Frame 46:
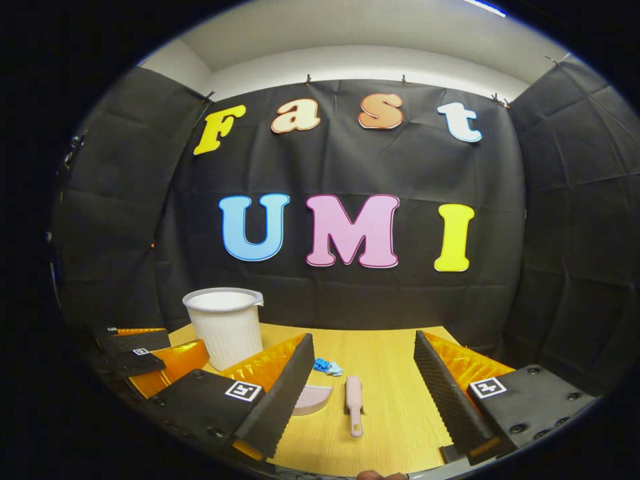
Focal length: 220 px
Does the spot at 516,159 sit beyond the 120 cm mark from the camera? nope
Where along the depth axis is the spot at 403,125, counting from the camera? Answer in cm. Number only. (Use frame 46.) 71.8
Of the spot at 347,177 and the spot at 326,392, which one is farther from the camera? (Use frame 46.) spot at 347,177
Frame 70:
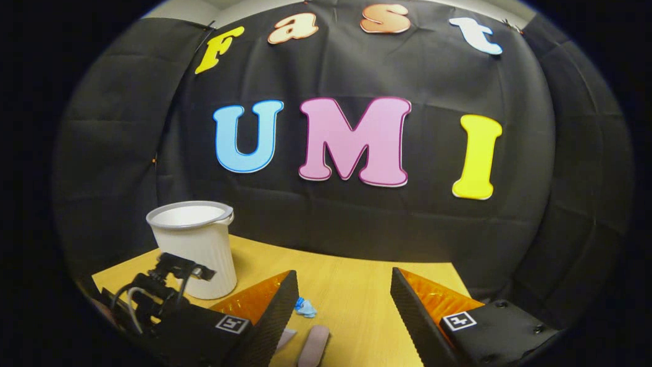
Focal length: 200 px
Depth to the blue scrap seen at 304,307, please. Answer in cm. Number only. 33.6
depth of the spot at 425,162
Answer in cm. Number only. 51.5
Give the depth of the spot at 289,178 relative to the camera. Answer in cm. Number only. 63.7
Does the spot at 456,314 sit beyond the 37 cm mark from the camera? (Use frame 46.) yep
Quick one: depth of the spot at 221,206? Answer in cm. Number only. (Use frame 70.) 47.9
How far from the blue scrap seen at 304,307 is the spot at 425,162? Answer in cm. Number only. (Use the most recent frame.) 52.7
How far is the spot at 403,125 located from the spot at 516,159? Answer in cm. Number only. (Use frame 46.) 55.6
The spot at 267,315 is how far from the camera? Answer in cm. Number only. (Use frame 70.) 7.8
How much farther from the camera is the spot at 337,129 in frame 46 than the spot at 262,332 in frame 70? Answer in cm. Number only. 69.2
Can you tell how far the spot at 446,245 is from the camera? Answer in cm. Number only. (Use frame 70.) 53.2
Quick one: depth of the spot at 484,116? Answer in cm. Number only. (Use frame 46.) 63.0
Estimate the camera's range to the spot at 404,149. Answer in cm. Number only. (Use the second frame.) 52.6
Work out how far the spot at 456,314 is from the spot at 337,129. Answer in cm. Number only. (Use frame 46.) 99.7
